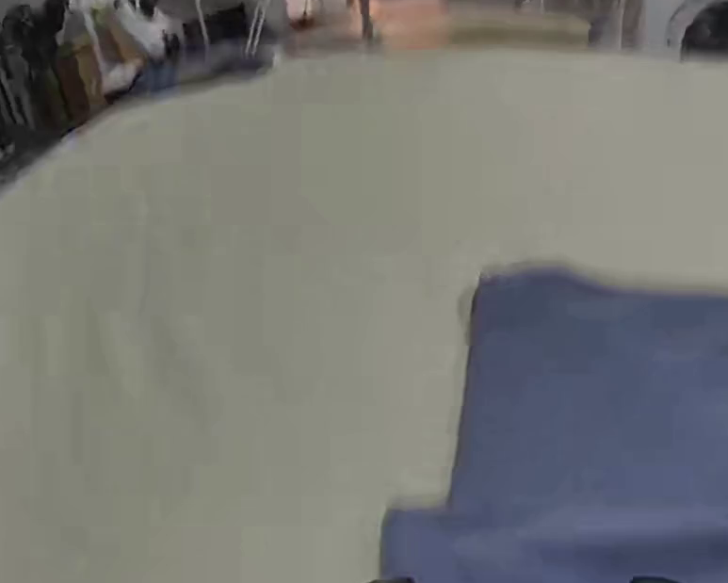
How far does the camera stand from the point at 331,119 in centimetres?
68.1

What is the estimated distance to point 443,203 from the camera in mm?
456

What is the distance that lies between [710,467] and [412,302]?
0.212m

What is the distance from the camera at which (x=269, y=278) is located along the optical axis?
0.409 meters

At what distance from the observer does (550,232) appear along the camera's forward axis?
400 millimetres

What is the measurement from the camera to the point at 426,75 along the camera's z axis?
0.820m

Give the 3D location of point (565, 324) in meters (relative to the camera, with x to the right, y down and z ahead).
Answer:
(0.124, 0.020, 0.314)

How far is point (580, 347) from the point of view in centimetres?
29.8

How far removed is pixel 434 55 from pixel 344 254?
68.5 cm

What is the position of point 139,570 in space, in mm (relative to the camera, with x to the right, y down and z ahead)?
(-123, 135, 241)

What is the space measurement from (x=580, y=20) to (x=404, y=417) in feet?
5.791

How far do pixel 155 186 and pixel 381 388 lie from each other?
1.415ft

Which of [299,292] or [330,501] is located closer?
[330,501]

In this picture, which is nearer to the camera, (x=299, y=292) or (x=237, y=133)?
(x=299, y=292)

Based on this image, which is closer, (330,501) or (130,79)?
(330,501)

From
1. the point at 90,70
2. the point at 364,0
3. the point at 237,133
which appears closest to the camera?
the point at 237,133

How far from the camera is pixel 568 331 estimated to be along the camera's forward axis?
309mm

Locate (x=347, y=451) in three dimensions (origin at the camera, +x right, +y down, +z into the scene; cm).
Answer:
(-1.0, 8.3, 27.4)

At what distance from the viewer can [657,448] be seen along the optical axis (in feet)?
0.762

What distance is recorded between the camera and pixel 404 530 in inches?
9.09

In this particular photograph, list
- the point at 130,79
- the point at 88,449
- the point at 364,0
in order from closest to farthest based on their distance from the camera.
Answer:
1. the point at 88,449
2. the point at 364,0
3. the point at 130,79

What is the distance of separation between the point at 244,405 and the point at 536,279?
207 mm

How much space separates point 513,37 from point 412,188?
4.705 ft
